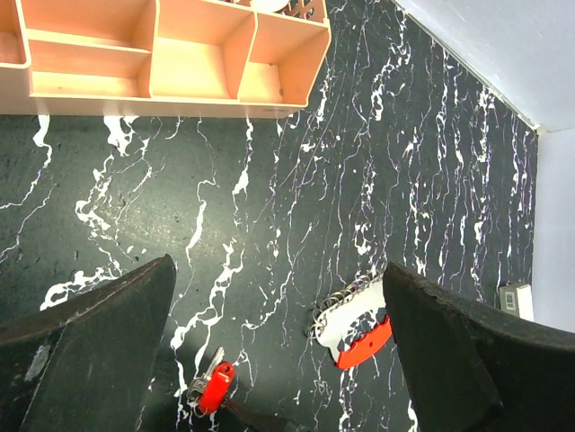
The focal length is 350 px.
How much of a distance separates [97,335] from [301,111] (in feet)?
1.228

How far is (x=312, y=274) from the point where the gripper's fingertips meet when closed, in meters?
0.271

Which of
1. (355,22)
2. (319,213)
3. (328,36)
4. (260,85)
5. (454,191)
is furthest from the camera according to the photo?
(454,191)

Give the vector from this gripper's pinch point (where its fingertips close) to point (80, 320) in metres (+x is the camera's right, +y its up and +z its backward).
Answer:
(-0.044, -0.004, 0.070)

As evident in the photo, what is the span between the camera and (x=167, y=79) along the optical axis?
1.002ft

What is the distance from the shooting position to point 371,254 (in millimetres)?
472

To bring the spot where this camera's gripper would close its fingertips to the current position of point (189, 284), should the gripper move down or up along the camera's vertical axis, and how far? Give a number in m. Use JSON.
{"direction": "down", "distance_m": 0.043}

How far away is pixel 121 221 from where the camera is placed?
0.300 meters

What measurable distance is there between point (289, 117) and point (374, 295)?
0.830ft

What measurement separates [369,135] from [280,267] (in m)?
0.229

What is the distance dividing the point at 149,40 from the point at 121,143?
0.090m

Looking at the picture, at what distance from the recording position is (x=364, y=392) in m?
0.449

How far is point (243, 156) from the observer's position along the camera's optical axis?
37.2 centimetres

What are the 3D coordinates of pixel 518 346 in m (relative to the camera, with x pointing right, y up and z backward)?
(0.043, -0.023, -0.063)

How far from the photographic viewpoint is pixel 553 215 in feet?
2.585

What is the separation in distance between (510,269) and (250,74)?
0.641 meters

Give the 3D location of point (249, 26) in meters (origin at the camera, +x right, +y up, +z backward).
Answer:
(-0.026, 0.159, -0.290)

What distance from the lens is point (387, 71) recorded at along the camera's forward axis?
515 millimetres

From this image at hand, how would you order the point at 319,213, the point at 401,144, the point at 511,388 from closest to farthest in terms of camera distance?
the point at 511,388, the point at 319,213, the point at 401,144

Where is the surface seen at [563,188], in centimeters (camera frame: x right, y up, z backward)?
(64.2, 6.8, -79.0)

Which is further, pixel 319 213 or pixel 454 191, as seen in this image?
pixel 454 191

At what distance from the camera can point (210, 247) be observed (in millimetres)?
344

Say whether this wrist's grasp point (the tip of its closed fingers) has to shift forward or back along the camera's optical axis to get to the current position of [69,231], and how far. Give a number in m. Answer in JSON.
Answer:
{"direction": "forward", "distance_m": 0.129}

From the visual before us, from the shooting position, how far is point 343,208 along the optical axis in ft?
1.469

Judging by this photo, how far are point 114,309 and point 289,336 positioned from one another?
1.045ft

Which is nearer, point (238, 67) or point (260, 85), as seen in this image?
point (238, 67)

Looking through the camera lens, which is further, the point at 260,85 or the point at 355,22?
the point at 355,22
